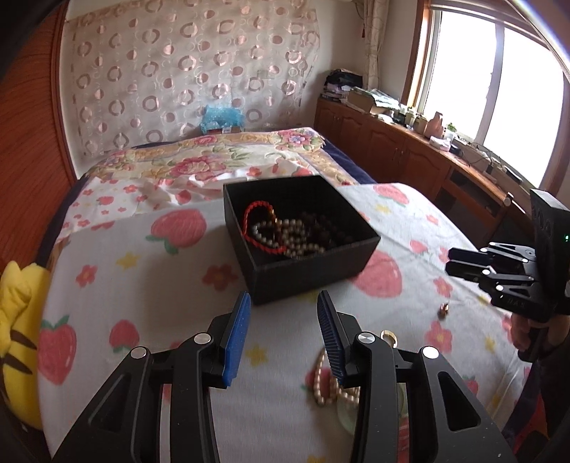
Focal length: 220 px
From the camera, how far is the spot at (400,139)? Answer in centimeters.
125.4 centimeters
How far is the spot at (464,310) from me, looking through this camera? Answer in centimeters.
21.0 centimeters
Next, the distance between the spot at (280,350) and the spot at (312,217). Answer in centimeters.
15.3 centimeters
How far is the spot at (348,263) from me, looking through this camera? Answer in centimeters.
20.5 centimeters
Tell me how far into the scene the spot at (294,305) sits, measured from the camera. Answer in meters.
0.204 meters
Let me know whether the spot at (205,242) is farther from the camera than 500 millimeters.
no
